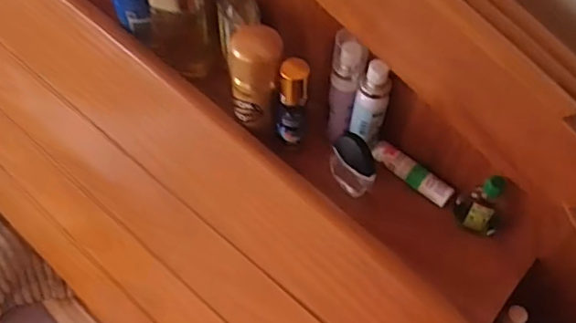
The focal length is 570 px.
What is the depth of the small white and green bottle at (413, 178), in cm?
41.4
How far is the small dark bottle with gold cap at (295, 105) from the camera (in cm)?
39.7
